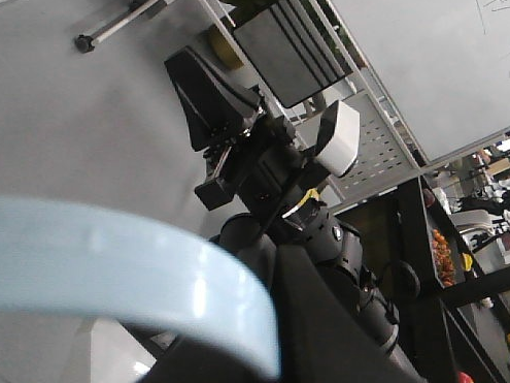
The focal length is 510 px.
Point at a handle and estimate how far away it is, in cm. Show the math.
Pixel: (110, 270)
Endpoints: (110, 319), (133, 215)
Size in the image = √((133 - 110)² + (319 - 215)²) = 107 px
Real size ≈ 1.3 cm
Distance = focal length × real size / size in the image = 510 × 1.3 / 107 = 6.2 cm
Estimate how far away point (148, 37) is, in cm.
230.7
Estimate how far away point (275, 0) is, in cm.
192.1
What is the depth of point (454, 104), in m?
2.009
